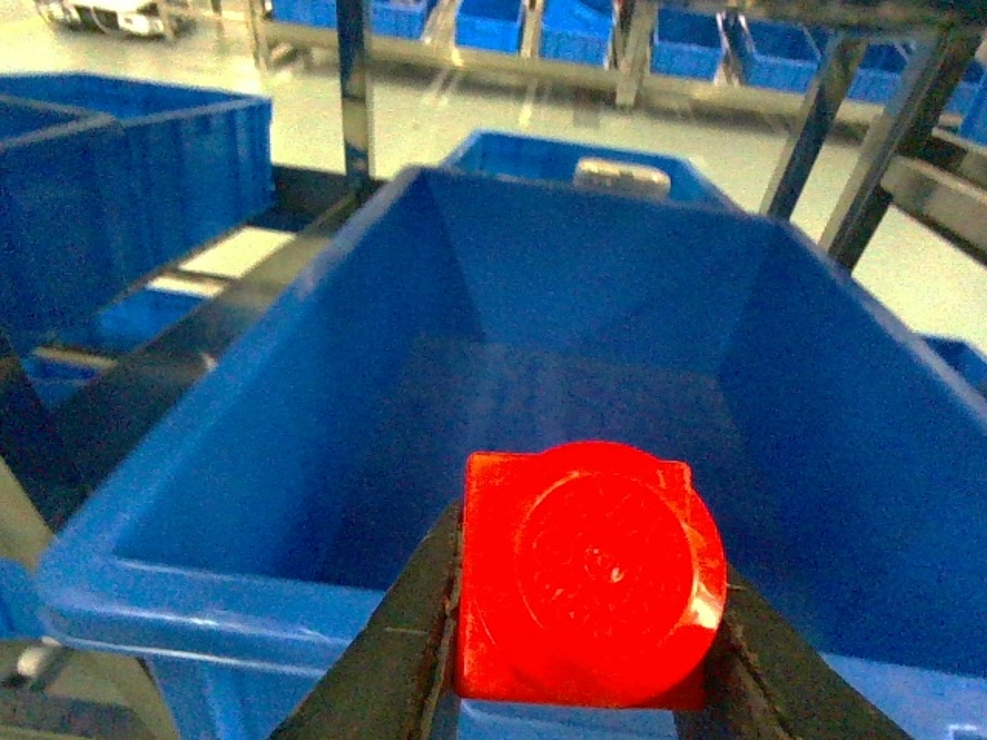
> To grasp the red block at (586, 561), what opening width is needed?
3.0 cm
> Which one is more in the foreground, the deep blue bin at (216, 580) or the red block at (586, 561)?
the red block
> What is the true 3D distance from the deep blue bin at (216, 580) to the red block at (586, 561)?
13.0 cm
